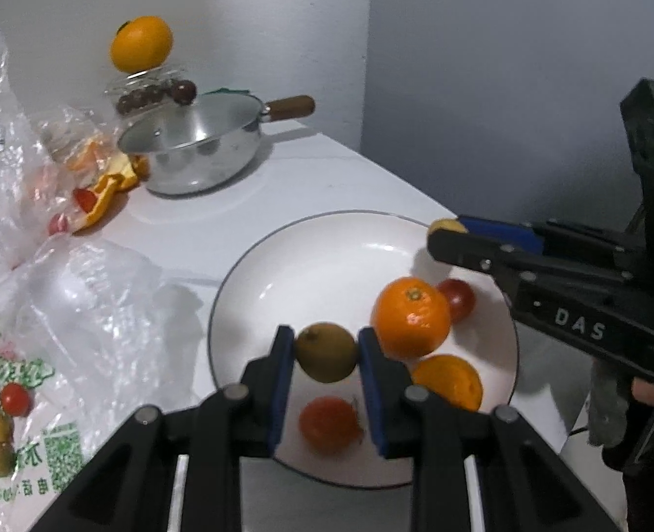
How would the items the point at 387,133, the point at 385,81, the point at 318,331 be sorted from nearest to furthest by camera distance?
the point at 318,331 < the point at 385,81 < the point at 387,133

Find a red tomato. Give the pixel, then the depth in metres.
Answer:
[330, 423], 0.120 metres

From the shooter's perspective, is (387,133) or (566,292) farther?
(387,133)

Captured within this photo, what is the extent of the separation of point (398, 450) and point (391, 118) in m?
0.574

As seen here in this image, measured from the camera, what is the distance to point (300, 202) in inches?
10.85

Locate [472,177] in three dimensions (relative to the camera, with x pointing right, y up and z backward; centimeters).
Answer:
(26.5, 16.0, -48.4)

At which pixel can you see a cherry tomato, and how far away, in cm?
(457,298), 16.6 cm

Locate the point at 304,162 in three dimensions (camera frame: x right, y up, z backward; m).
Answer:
(-0.025, 0.117, -0.326)

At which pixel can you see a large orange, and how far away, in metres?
[141,42], 0.257 metres

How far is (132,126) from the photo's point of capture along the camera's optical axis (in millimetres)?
269

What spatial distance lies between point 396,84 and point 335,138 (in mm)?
311

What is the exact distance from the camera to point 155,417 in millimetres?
62

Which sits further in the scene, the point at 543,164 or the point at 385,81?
the point at 385,81

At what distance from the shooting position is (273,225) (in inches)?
9.97

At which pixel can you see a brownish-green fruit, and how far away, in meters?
(326, 351), 0.108 meters

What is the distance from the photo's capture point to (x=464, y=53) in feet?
1.166

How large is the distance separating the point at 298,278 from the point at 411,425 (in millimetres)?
142

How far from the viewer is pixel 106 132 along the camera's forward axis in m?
0.286

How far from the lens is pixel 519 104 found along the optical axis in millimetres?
348

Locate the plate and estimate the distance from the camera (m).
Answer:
(326, 238), 0.212 m

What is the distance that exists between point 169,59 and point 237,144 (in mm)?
344

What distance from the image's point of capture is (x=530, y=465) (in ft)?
0.158
